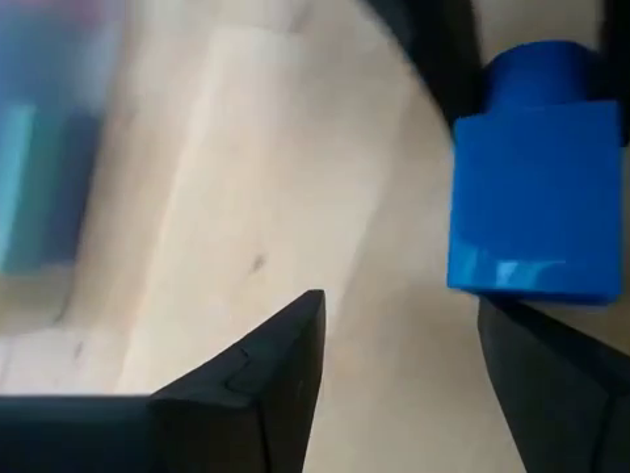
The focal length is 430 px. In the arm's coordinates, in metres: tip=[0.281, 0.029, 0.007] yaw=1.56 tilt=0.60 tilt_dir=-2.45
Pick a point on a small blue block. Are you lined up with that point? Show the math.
Small blue block: at (534, 234)
Where the gripper would land, going straight down: (419, 310)
Gap right in the picture ≈ 0.034 m
Gap up in the picture ≈ 0.017 m
Picture right, in the arm's axes = (cos(yaw), sin(yaw)) = (cos(1.56), sin(1.56)) = (0.011, 1.000)
Picture up, in the arm's axes = (-sin(yaw), cos(yaw)) = (-1.000, 0.011)
Move = gap right · picture right + gap up · picture up = 0.034 · (0.011, 1.000) + 0.017 · (-1.000, 0.011) = (-0.017, 0.034) m
New position = tip + move = (0.281, 0.029) + (-0.017, 0.034) = (0.264, 0.063) m
Length of the move = √((-0.017)² + 0.034²) = 0.038 m
Lined up (within 0.02 m)? 0.038 ≥ 0.02, so no
